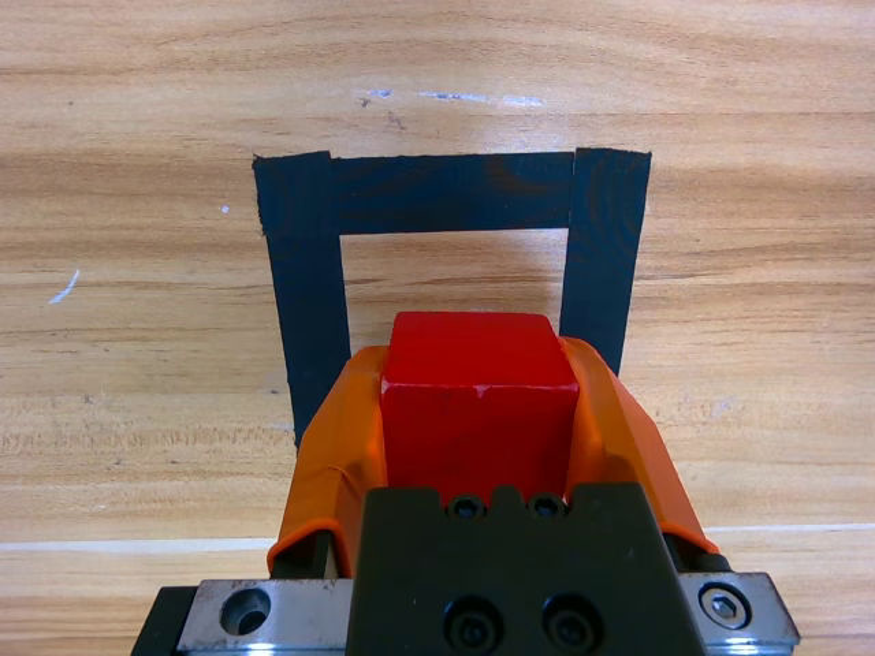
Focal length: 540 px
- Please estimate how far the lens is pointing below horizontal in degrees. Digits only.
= 66
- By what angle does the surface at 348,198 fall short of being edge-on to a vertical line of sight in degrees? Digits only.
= 90
